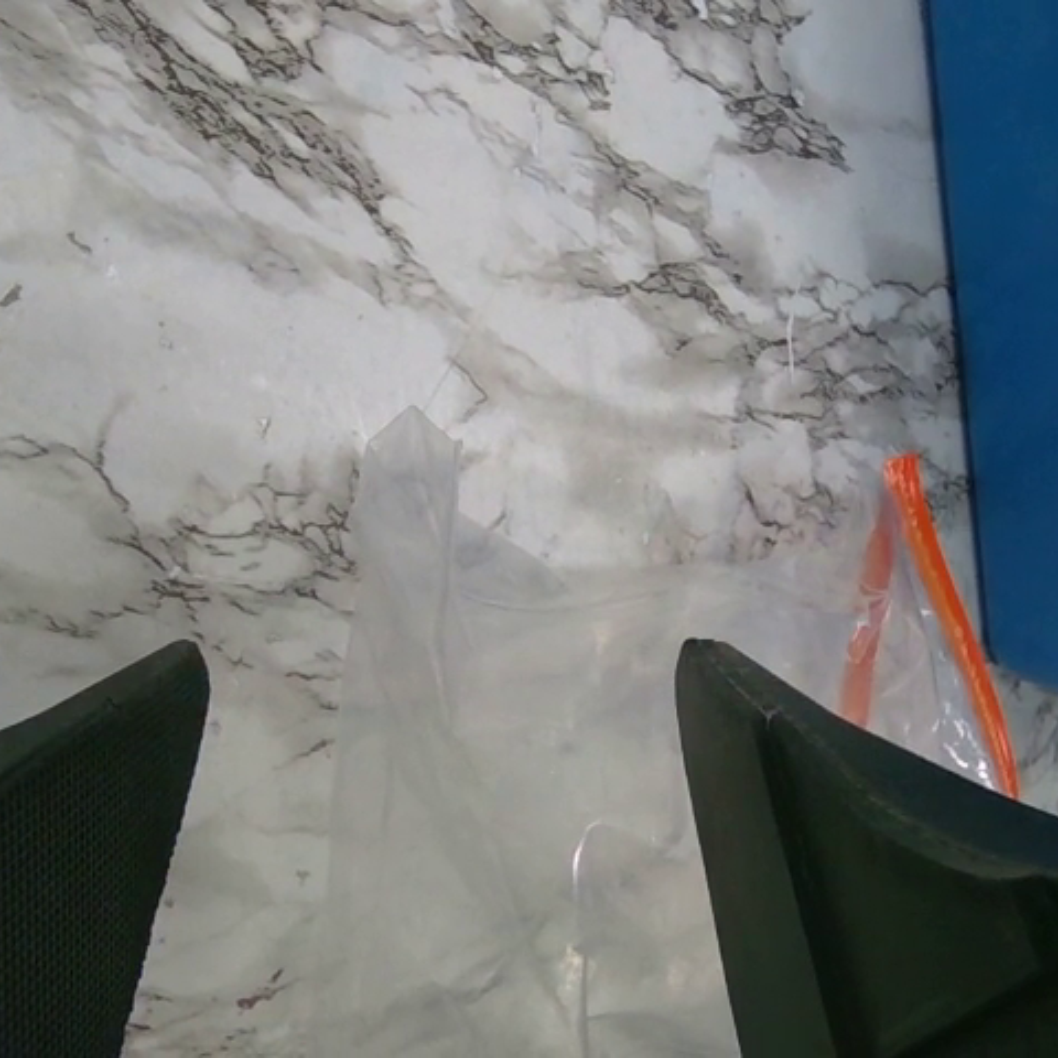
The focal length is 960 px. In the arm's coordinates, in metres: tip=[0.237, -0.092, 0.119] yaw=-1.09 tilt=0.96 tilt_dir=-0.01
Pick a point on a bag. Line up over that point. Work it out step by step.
Bag: pixel (514, 931)
Spot straight below the gripper: (209, 589)
Offset right in the picture ≈ 0.095 m
Offset up in the picture ≈ -0.117 m
Picture right, in the arm's axes = (cos(yaw), sin(yaw)) = (cos(-1.09), sin(-1.09)) = (0.462, -0.887)
Picture up, in the arm's axes = (-sin(yaw), cos(yaw)) = (0.887, 0.462)
Move = offset right × picture right + offset up × picture up = 0.095 × (0.462, -0.887) + (-0.117) × (0.887, 0.462) = (-0.060, -0.138) m
New position = tip + move = (0.237, -0.092) + (-0.060, -0.138) = (0.177, -0.230) m
Length of the move = √((-0.060)² + (-0.138)²) = 0.150 m
Already lined up (within 0.02 m)? 0.150 ≥ 0.02, so no
